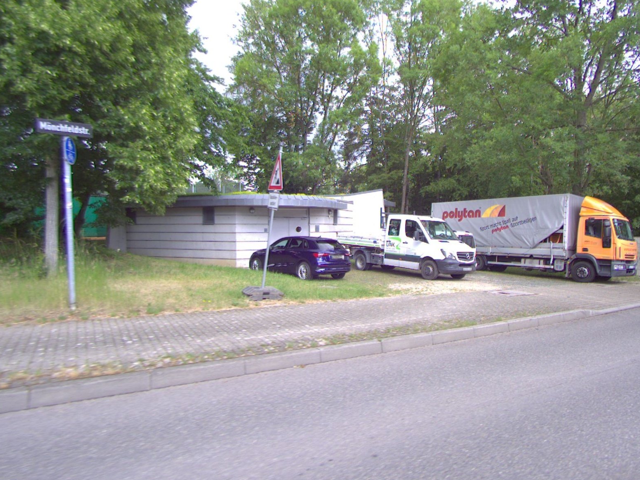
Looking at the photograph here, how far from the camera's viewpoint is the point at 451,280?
13624 mm

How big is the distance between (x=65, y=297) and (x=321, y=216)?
1348 cm

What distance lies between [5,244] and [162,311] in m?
8.49

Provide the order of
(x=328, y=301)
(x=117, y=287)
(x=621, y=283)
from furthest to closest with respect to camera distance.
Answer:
(x=621, y=283)
(x=328, y=301)
(x=117, y=287)

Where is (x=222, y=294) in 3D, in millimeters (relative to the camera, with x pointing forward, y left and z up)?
(7993, 1923, -1036)

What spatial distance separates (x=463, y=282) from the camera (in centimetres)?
1317

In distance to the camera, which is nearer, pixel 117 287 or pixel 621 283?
pixel 117 287

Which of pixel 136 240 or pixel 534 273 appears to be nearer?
pixel 534 273

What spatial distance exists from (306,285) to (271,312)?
10.6ft

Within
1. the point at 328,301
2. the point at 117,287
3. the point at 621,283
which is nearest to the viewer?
the point at 117,287

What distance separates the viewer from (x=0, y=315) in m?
5.95

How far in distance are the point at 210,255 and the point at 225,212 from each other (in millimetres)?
1993

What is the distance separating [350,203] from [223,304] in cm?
1686

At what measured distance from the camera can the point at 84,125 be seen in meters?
6.63

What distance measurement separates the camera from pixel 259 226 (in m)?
18.2

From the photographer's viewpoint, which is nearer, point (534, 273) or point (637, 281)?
point (637, 281)

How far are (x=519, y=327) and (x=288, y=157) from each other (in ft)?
83.5

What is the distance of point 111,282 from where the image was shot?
8.36m

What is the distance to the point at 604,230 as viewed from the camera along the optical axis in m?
15.4

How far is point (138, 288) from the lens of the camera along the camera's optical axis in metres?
8.08

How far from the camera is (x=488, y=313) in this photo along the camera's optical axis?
25.1 feet

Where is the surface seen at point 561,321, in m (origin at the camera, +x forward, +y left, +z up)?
(8.00, -4.85, -1.57)

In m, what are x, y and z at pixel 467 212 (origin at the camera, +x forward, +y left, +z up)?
(20.45, -7.53, 1.35)
